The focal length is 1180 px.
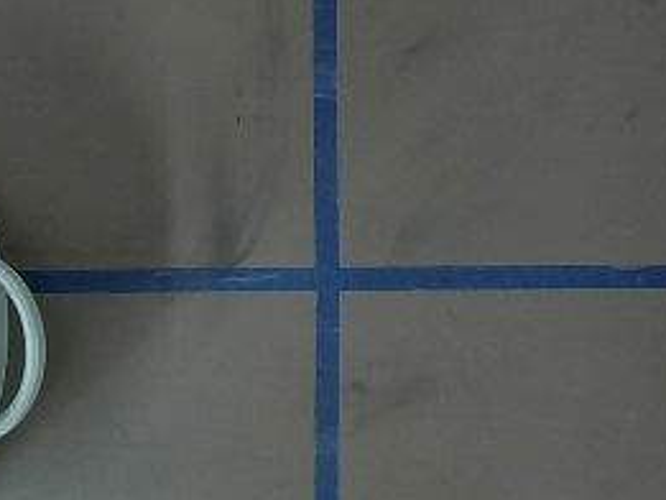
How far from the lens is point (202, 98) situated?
495 mm

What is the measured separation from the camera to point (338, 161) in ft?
1.64

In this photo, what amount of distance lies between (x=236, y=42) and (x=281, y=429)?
0.543 ft

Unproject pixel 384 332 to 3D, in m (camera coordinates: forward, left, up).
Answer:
(0.504, -0.021, -0.035)

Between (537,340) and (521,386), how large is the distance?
2.0 cm

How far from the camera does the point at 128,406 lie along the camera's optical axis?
1.645 ft

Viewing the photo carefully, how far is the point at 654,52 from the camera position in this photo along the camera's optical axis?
19.76 inches

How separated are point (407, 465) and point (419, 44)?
177 mm

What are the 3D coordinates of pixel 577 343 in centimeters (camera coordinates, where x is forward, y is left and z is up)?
(50.8, -10.1, -3.9)

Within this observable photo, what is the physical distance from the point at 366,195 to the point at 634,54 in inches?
4.80

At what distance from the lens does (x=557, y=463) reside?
51.1cm

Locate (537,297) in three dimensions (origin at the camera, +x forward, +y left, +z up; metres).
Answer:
(0.506, -0.084, -0.020)

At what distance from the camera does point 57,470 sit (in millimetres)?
502

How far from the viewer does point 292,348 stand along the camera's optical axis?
0.50 metres

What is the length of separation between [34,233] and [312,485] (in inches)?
6.35

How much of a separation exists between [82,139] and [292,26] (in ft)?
0.33

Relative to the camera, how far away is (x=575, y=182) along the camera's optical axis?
50.4 cm

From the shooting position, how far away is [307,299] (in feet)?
1.65
